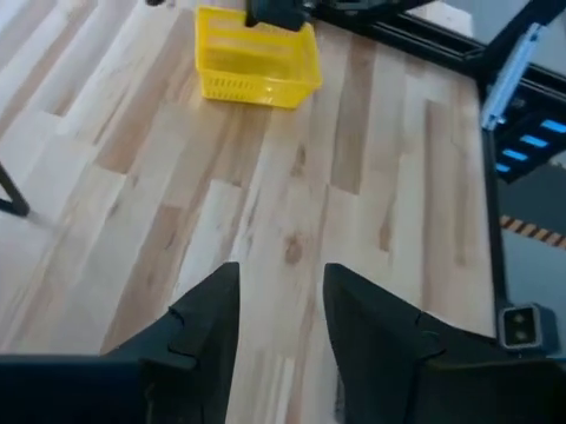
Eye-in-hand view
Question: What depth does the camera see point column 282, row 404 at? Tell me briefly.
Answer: The depth of point column 282, row 404 is 35.0 cm.

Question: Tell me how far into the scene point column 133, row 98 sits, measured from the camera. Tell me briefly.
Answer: Measured from the camera, point column 133, row 98 is 45.1 cm away.

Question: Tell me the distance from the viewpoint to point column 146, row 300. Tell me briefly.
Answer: Along the camera's viewing axis, point column 146, row 300 is 35.3 cm out.

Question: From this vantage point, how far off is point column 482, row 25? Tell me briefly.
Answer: Relative to the camera, point column 482, row 25 sits at a depth of 75.7 cm.

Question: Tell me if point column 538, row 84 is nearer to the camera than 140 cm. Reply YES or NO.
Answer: YES.

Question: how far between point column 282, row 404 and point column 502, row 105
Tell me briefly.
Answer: From point column 282, row 404 to point column 502, row 105 it is 57.0 cm.

